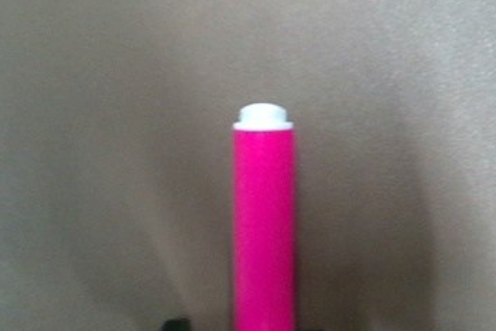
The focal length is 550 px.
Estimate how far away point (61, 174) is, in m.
0.15
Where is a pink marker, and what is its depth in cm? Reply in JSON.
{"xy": [262, 133], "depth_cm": 12.9}
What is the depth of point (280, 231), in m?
0.13
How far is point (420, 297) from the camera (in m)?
0.14
